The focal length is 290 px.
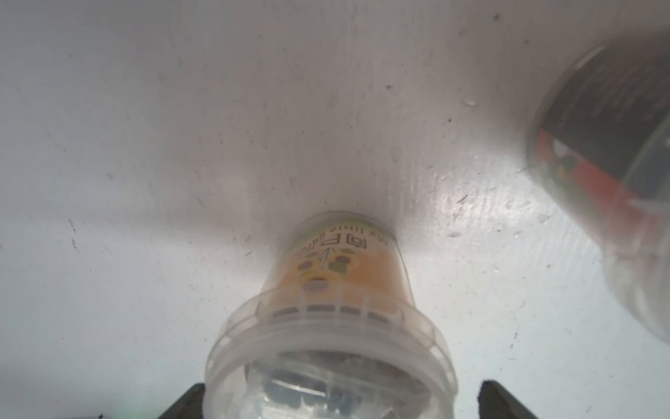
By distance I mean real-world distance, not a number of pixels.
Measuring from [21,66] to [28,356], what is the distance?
166mm

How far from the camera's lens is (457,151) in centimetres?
10.9

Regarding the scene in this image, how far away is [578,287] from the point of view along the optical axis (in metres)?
0.13

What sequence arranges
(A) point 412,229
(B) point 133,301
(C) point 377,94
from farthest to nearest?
(B) point 133,301, (A) point 412,229, (C) point 377,94

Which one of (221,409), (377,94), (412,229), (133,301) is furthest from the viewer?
(133,301)

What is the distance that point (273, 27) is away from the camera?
94mm

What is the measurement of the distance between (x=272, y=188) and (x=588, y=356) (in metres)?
0.18

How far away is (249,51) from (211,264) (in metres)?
0.09

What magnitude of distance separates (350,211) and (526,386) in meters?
0.14

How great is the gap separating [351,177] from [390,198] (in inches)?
0.68

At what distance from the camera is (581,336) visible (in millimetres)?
148

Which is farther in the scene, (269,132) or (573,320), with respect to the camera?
(573,320)

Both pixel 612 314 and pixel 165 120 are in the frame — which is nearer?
pixel 165 120

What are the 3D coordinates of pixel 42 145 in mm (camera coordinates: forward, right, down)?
(113, -114, -23)

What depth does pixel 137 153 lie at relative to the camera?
11.3cm

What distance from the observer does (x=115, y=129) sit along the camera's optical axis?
110 mm

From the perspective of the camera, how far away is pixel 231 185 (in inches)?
4.64

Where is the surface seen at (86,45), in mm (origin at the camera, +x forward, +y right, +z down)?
(98, -83, -51)

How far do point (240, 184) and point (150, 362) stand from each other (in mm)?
130

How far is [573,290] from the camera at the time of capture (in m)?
0.14

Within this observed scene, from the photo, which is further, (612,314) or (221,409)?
(612,314)

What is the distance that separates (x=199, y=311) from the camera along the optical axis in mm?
150

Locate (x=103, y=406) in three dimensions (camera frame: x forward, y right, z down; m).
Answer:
(0.191, -0.158, 0.125)
